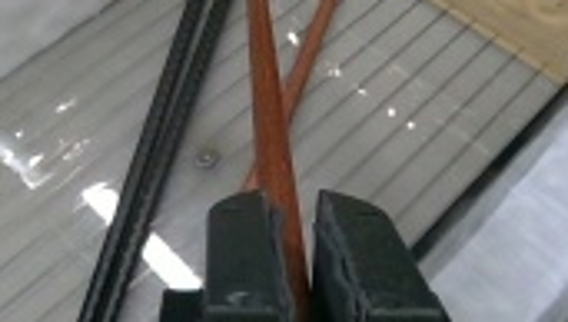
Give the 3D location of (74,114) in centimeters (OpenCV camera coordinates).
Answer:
(-6.9, -1.5, 23.4)

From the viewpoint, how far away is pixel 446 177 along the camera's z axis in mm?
237

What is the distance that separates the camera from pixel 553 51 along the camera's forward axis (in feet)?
0.878

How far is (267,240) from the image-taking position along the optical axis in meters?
0.089

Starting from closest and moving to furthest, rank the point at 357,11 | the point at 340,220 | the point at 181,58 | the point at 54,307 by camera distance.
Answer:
the point at 340,220 → the point at 54,307 → the point at 181,58 → the point at 357,11

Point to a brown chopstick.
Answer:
(267,61)

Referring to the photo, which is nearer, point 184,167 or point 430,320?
point 430,320

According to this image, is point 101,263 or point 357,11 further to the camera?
point 357,11

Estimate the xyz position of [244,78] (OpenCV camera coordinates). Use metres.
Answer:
(-0.014, -0.028, 0.250)

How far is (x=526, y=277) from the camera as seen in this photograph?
21.8 centimetres

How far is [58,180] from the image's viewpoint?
22.0cm

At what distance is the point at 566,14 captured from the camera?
26.2 cm

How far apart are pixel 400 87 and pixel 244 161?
63 millimetres

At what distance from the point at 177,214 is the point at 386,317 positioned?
151 mm

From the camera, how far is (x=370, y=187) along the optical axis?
23.2 cm

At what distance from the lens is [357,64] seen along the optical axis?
10.23 inches

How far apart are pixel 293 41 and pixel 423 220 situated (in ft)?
0.266

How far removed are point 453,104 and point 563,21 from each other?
0.165ft
